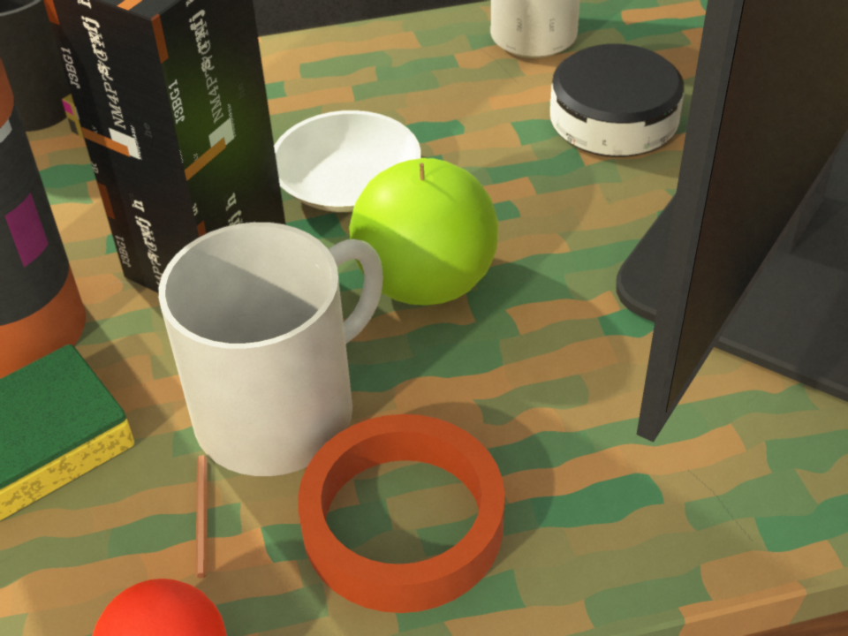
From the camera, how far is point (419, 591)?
537mm

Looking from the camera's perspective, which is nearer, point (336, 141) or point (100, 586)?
point (100, 586)

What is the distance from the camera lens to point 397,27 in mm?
883

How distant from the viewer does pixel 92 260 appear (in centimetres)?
71.9

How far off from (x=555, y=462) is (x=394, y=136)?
263mm

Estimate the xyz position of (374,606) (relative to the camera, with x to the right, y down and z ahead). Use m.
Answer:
(-0.023, 0.132, 0.549)

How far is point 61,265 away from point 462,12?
1.286 ft

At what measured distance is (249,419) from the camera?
1.877 feet

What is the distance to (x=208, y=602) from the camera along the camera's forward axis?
51.0cm

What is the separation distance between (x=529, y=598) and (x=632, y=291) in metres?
0.20

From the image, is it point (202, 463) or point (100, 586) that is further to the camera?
point (202, 463)

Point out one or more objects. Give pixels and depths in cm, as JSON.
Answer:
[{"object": "mug", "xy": [278, 378], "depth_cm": 55.4}]

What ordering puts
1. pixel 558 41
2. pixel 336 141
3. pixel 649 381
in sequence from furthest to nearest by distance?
pixel 558 41 → pixel 336 141 → pixel 649 381

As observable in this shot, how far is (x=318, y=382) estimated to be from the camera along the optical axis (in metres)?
0.57

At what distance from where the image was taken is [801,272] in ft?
2.24

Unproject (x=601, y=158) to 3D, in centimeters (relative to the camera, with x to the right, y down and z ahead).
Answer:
(11.5, -10.3, 77.2)

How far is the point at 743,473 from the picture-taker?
598 millimetres

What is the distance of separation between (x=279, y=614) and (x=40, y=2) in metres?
0.42
